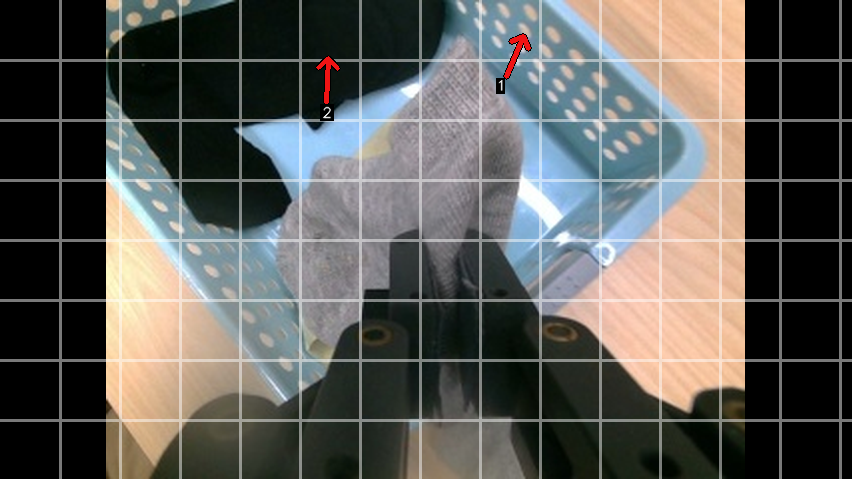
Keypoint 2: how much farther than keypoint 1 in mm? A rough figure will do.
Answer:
~47 millimetres
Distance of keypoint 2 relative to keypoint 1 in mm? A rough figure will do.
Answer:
~121 millimetres
